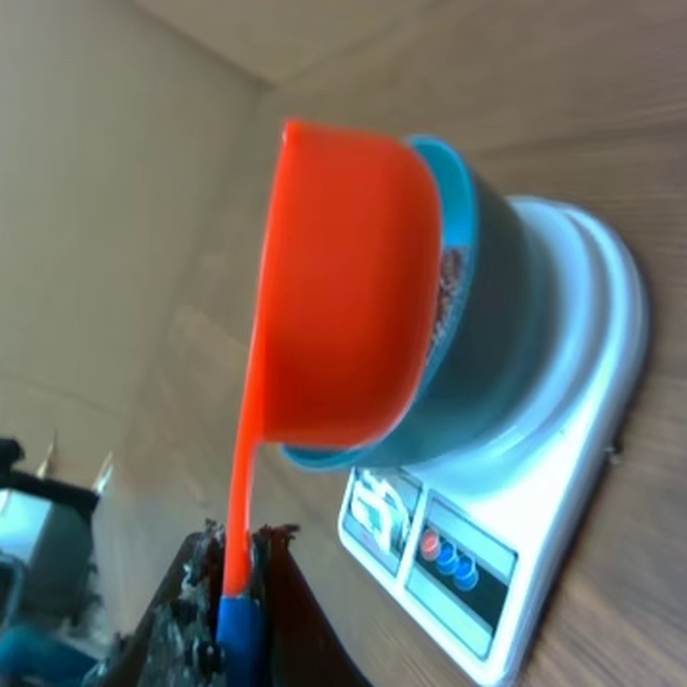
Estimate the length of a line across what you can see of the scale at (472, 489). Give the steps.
True span ≈ 21.5 cm
Opposite edges: (415, 619), (585, 215)
Span in pixels = √((585 − 415)² + (619 − 215)²) = 438 px
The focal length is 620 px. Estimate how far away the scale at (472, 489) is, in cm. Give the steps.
Distance = focal length × true span ÷ span in pixels = 620 × 21.5 ÷ 438 = 30.4 cm
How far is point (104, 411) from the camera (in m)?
1.091
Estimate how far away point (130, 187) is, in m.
1.006
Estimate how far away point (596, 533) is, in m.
0.260
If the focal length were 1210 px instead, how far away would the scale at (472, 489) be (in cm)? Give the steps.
Distance = focal length × true span ÷ span in pixels = 1210 × 21.5 ÷ 438 = 59.4 cm
